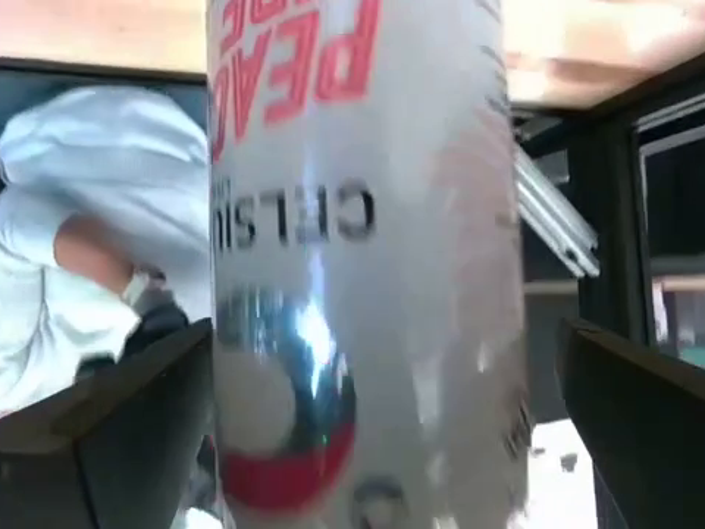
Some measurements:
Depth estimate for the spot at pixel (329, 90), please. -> I'd estimate 2.7 in.
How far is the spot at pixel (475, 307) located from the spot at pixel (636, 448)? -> I'd say 1.8 in.
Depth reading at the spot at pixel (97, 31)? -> It's about 7.8 in away.
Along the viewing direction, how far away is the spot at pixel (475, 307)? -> I'd estimate 2.9 in.
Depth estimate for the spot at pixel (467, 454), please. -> 2.8 in, roughly.
